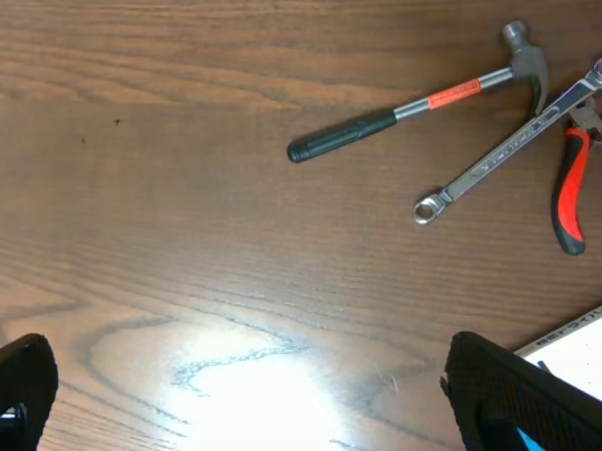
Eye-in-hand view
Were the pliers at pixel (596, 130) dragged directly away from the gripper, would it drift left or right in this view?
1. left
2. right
2.
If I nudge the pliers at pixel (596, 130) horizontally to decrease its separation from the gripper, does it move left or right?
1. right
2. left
2.
